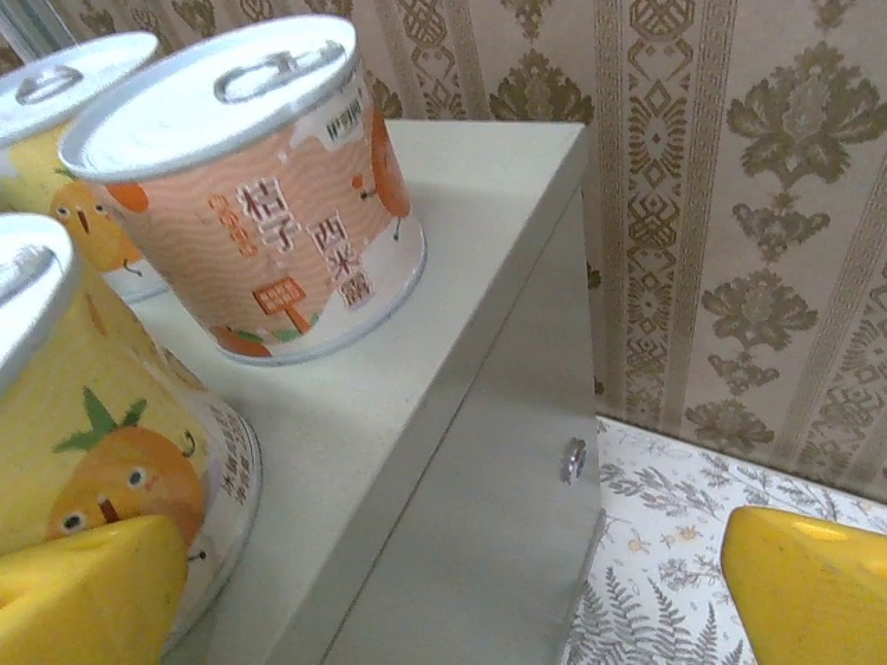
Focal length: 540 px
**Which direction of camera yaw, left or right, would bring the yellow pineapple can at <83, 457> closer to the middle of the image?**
Left.

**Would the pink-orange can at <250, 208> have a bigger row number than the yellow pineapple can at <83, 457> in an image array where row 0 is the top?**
No.

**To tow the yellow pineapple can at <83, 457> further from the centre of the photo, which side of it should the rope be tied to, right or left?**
Left.

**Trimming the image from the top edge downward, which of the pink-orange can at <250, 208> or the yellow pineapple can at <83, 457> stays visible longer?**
The yellow pineapple can.

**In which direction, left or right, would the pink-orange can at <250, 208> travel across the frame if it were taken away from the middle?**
Left.

